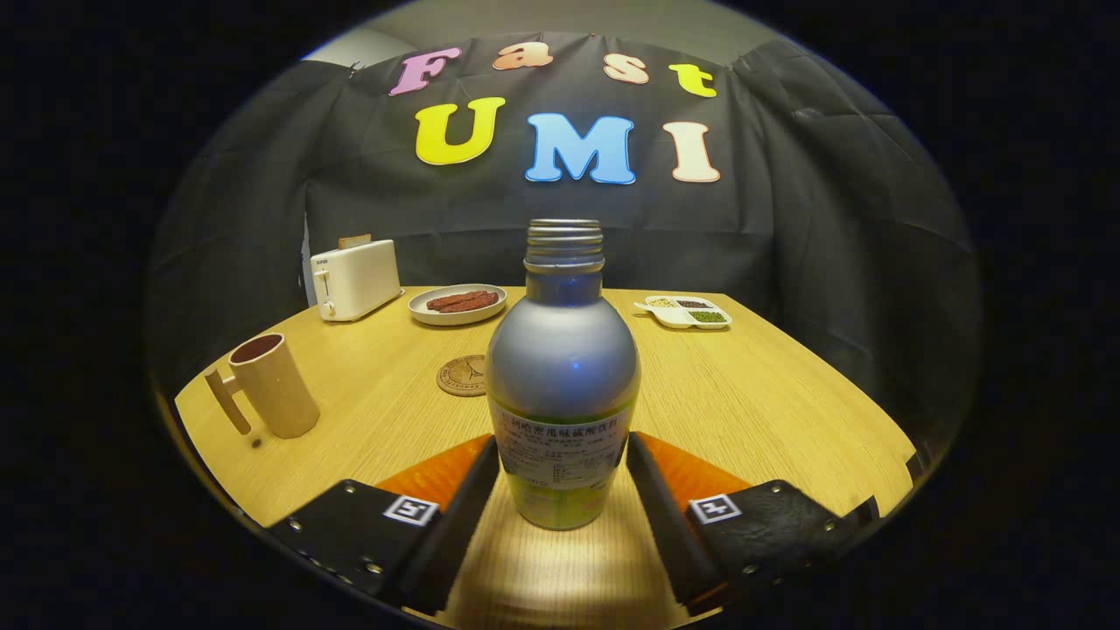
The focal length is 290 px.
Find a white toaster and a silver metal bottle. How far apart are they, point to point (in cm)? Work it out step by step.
White toaster: at (355, 269), depth ≈ 45.5 cm
Silver metal bottle: at (562, 355), depth ≈ 9.2 cm
Gap in the image plane ≈ 45.0 cm
Depth gap = 45.5 − 9.2 = 36.3 cm
Total distance = √(gap in the image plane² + depth gap²) = √(45.0² + 36.3²) = 57.8 cm
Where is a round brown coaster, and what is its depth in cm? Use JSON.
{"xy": [460, 379], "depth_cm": 29.0}
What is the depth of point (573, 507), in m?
0.12
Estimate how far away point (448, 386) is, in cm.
27.7
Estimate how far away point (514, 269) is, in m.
0.80
